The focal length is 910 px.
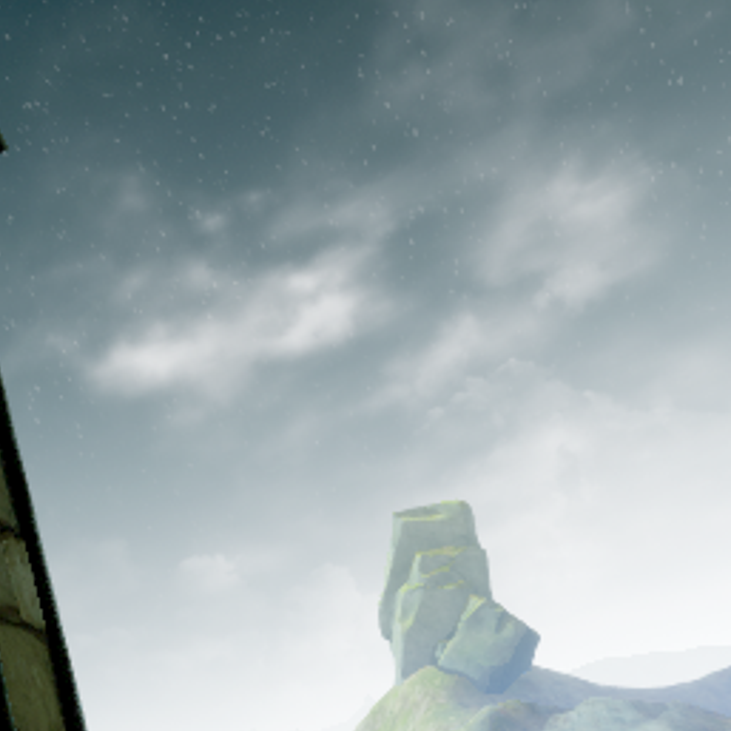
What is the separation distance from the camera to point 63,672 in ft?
7.09

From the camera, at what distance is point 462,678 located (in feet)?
220

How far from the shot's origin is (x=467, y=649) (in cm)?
6885

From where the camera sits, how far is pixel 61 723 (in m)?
2.06

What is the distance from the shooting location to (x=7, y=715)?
160 centimetres
